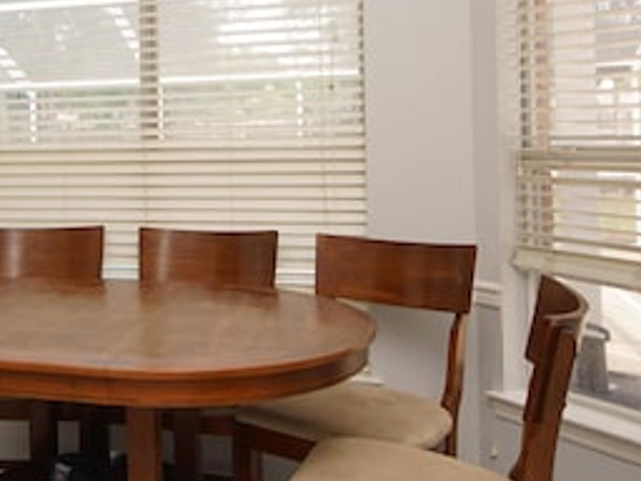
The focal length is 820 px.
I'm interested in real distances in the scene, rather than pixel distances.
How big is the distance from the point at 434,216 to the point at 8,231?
1584 millimetres

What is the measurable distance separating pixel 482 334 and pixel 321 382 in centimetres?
119

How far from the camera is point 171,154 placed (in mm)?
3202

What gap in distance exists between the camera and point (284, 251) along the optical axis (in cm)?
321

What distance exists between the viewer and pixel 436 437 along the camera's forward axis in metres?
2.53

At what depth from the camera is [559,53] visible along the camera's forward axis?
2.77 metres

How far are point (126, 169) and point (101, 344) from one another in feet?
4.53

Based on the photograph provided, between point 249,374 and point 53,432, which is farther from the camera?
point 53,432

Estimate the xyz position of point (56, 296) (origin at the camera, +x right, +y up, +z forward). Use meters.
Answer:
(-0.85, -0.19, 2.58)

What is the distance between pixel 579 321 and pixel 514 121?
1201 millimetres

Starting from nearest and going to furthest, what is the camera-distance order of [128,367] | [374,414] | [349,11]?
[128,367]
[374,414]
[349,11]

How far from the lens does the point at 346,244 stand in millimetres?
2958

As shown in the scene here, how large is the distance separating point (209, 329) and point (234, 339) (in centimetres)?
13

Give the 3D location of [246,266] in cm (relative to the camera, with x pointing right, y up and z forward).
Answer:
(-27, -9, 298)

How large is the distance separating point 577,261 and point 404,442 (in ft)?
2.67

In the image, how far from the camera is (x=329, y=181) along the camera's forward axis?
3.14m

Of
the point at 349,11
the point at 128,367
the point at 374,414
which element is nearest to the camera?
the point at 128,367

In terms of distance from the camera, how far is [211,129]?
3175 mm

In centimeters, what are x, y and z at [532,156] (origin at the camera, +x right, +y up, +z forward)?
(67, 29, 290)

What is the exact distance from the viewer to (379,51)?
301 cm

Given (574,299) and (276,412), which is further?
(276,412)

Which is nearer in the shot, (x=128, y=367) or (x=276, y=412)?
(x=128, y=367)

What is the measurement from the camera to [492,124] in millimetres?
2931
